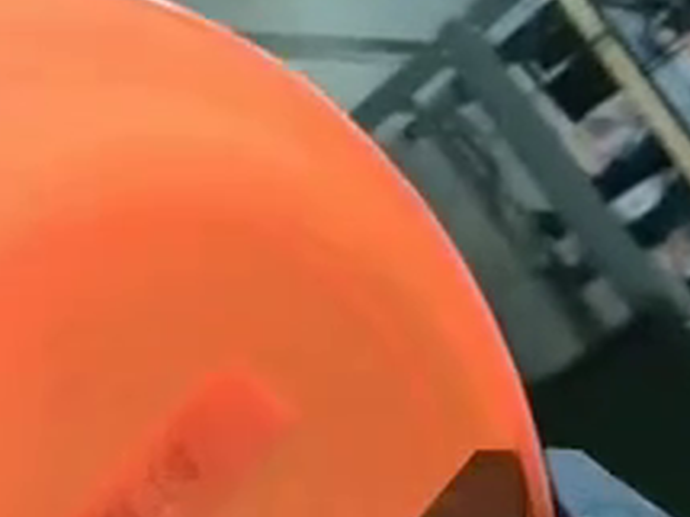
For this image, determine the depth of point (287,110).
11.2 cm.

What's the range from the camera to point (383,216)?
11.1 cm.

Find the distance between point (576,104) and the camera.
298.4 cm.

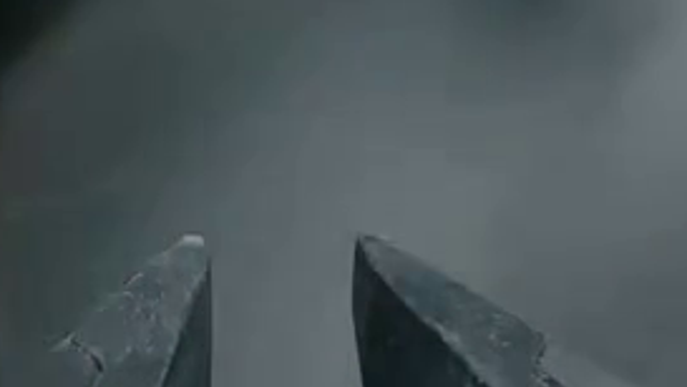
For this image, determine the depth of point (310,26).
29.1 cm.

What's the range from the camera to point (275,131)?
25.8 cm.

Find the distance between point (494,66) and the camera.
31.3 cm.

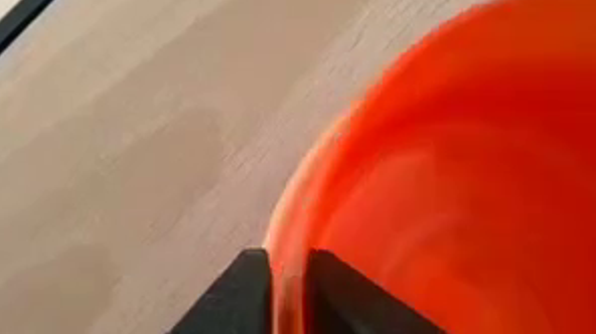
For this image, determine the depth of point (61,65).
17.6 cm.

What's the range from the camera to point (210,196)?
17.3 cm.

Find the distance between point (264,151) and the camera.
17.7 cm.

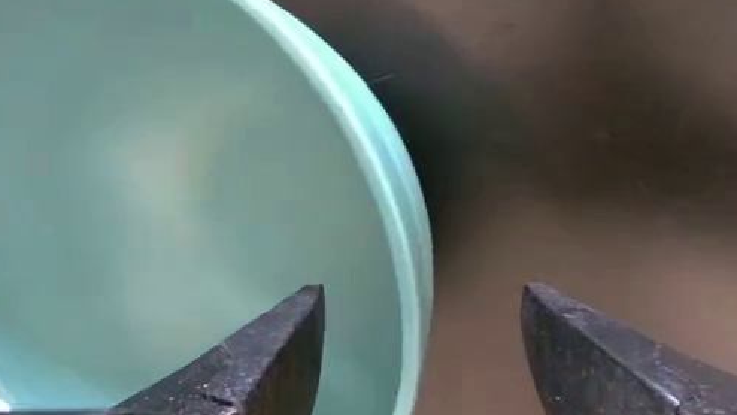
For this image, determine the depth of point (36,378).
15.0 cm.

What's the range from the camera to point (39,248)?
15.7 cm.

Find the distance between point (728,391) and the camera.
5.9 cm.

